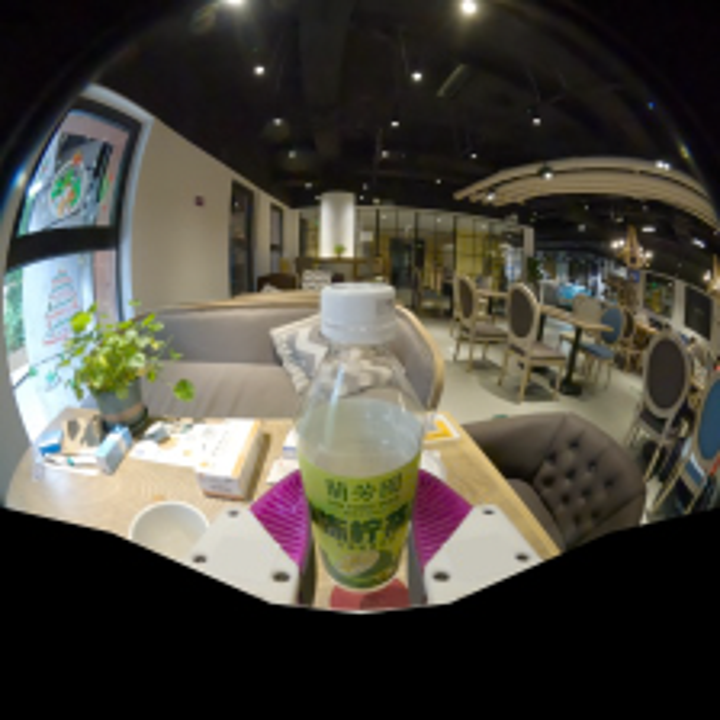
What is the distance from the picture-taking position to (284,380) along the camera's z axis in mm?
1248

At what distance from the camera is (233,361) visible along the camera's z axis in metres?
1.43

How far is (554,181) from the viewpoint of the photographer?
270.4 centimetres

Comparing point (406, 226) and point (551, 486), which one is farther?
point (406, 226)

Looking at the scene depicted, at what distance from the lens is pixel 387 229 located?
571.4 centimetres

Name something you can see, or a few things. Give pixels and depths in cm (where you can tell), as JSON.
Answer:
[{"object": "clear plastic bottle", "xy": [361, 419]}, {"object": "light green label", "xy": [361, 503], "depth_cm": 9.5}, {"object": "grey tufted sofa", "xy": [567, 470], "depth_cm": 58.4}, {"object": "leafy green potted plant", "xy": [110, 361]}, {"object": "light wooden table", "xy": [98, 490]}, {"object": "pale cap", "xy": [358, 310], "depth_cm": 8.9}]

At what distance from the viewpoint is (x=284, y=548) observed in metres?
0.07

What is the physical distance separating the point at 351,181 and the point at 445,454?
5.48 m

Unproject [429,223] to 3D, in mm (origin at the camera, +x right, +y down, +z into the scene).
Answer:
(1512, -3036, 5676)

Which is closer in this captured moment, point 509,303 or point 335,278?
point 509,303

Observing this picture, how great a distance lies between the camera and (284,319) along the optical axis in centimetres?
143.1

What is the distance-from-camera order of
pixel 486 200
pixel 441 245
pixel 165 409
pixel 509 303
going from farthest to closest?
pixel 441 245
pixel 486 200
pixel 509 303
pixel 165 409

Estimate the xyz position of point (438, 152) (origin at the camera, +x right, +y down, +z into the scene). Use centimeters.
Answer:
(119.4, -319.2, 334.9)

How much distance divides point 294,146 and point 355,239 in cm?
221.2

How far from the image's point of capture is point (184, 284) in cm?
213.6

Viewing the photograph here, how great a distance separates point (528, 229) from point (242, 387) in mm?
6818

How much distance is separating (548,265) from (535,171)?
12.589ft

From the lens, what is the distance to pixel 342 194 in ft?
14.85
